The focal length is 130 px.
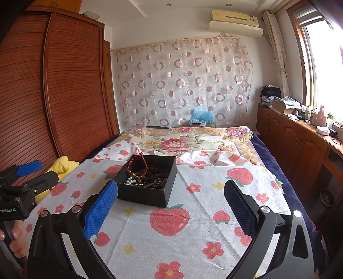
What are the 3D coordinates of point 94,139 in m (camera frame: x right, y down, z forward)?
(-0.736, -0.050, 1.124)

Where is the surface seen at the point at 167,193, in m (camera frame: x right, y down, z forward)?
(-0.008, 0.104, 0.265)

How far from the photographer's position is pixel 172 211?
25.0cm

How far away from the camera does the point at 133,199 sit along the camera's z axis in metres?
0.27

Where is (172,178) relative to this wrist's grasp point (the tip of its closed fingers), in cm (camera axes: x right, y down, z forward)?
(0.3, 4.7, 18.8)

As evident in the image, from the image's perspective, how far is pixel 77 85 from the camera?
82.1 centimetres

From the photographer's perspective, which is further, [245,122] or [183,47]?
[245,122]

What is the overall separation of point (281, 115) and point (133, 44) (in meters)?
2.49

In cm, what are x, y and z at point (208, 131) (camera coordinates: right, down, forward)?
(39.9, -13.8, 135.1)

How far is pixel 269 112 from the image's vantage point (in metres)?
1.45

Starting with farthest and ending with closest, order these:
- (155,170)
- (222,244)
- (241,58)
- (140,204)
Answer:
(241,58)
(155,170)
(140,204)
(222,244)

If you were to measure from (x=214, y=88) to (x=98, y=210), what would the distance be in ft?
6.99

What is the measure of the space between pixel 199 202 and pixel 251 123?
2.15 m

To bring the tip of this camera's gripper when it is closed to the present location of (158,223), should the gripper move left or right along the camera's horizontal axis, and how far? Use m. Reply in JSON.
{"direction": "left", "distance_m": 0.026}

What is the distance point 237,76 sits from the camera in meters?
1.65

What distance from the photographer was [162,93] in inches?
79.67

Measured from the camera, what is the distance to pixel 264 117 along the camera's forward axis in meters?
1.61

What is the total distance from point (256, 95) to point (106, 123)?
2.20 m

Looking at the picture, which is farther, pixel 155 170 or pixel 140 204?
pixel 155 170

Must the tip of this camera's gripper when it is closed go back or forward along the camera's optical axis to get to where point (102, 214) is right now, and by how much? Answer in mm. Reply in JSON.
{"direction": "back", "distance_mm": 53}

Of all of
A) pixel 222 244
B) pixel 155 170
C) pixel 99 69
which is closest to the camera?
pixel 222 244

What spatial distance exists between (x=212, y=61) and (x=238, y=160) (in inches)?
65.79

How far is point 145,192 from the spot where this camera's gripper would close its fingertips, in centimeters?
14.5

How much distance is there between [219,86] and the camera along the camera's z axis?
180.8 cm

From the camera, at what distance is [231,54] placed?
5.028ft

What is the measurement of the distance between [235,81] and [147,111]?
1.53 meters

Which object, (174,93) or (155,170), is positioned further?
(174,93)
